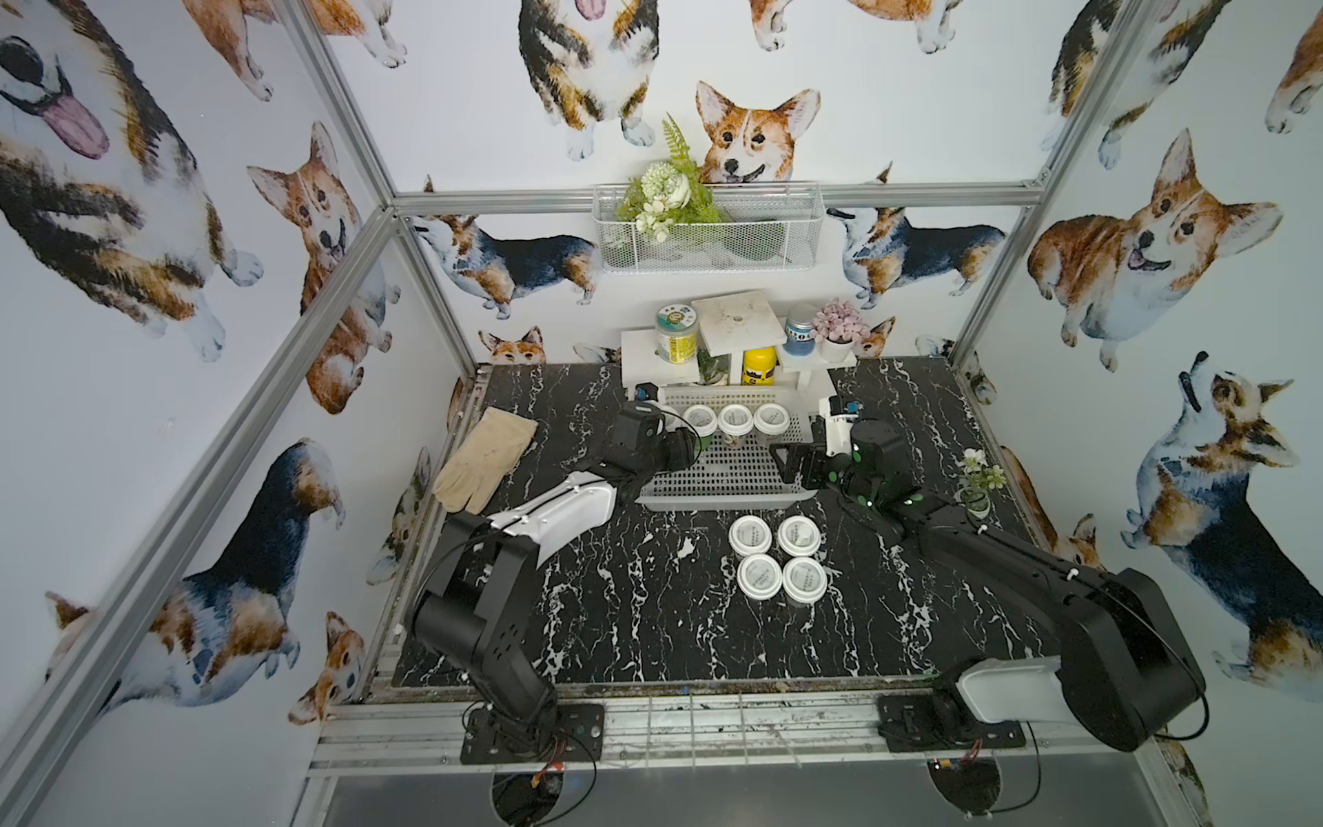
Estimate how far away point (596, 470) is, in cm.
68.2
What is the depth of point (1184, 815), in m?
0.693
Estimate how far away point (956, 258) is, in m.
1.077
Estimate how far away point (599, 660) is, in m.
0.822
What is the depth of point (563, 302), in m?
1.139
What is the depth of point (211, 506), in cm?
55.0
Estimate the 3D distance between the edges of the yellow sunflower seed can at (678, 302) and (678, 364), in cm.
11.9
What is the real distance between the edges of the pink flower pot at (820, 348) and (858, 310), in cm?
9.6
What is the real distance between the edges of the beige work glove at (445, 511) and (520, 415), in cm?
24.7
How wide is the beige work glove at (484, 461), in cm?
15.4
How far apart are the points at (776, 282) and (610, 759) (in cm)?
91.1
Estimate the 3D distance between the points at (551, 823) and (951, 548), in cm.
63.7
